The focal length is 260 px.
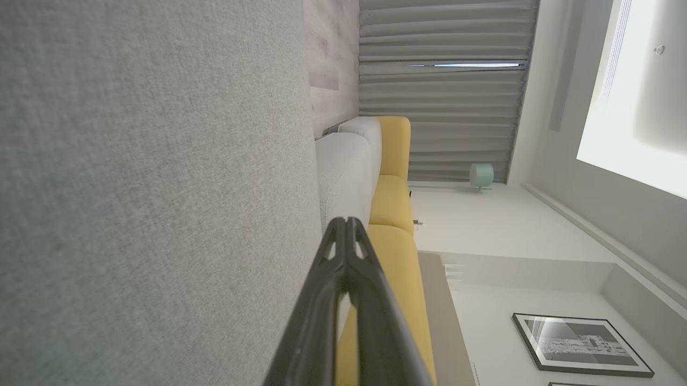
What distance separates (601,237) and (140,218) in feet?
9.68

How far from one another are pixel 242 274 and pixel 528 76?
12.856 feet

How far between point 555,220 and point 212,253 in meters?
3.13

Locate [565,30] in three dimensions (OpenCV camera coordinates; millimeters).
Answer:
(2446, -1919, 2735)

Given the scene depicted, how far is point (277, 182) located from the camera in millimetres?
245

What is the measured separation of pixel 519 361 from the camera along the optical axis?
1.41 meters

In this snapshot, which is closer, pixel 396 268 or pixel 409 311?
pixel 409 311

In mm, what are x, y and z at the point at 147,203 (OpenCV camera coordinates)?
(-90, 0, 118)

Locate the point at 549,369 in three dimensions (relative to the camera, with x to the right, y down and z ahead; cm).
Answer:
(110.4, 88.4, 133.9)

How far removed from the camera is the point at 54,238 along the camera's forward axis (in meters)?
0.09

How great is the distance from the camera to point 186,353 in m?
0.14

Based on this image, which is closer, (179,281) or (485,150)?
(179,281)

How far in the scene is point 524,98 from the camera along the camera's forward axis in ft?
10.10

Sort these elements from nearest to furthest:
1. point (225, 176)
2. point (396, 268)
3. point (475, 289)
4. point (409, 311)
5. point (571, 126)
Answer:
point (225, 176) → point (409, 311) → point (396, 268) → point (475, 289) → point (571, 126)

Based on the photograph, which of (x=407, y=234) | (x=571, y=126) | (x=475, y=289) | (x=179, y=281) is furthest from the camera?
(x=571, y=126)

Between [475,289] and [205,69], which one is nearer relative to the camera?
[205,69]

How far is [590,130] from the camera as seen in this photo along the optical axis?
7.914ft

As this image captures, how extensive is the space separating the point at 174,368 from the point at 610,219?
3083 mm

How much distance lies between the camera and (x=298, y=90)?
301 millimetres

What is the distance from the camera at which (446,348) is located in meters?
1.22

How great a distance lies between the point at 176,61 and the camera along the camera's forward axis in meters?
0.13

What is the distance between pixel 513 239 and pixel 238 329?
2448 mm

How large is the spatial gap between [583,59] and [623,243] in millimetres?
1858
